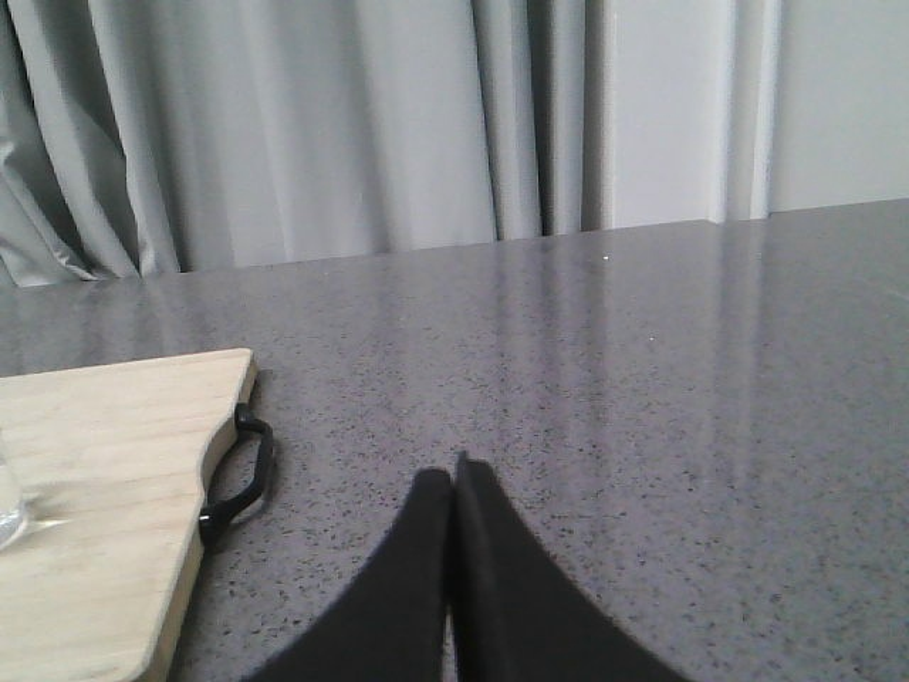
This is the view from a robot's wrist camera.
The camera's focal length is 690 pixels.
If the hand sits mid-frame, which side of it, left or right, has less room to spare because of the wooden board seen at (115, 446)?
Left

If the gripper moves left in the camera's view, relative to the black handle seen at (216, 517) is it heading toward it or away from it?
Toward it

To centre the black handle seen at (216, 517) in view, should the wrist camera pan right or left?
Left

